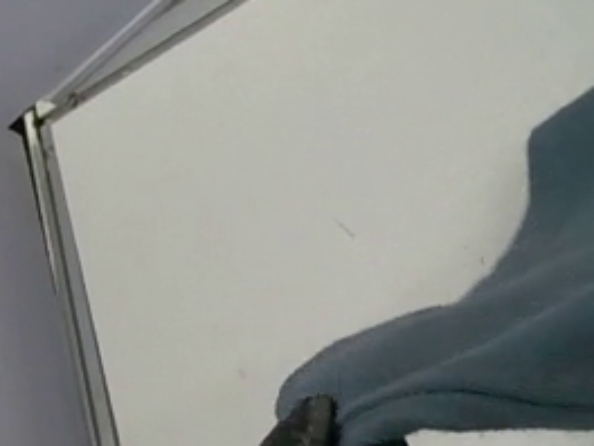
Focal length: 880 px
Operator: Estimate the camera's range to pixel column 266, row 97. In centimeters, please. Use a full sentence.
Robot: Pixel column 266, row 97 has a depth from the camera of 59.4 cm.
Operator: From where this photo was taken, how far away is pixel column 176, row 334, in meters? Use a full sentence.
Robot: Relative to the camera, pixel column 176, row 334 sits at a depth of 0.573 m.
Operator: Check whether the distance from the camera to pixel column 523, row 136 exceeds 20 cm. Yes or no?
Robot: yes
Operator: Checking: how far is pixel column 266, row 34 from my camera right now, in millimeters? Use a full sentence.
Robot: Pixel column 266, row 34 appears at a camera distance of 611 mm.
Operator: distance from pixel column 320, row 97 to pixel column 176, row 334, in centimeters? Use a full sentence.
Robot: Taking depth into account, pixel column 320, row 97 and pixel column 176, row 334 are 17.7 cm apart.
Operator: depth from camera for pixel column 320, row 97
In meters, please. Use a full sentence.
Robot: Pixel column 320, row 97 appears at a camera distance of 0.571 m.
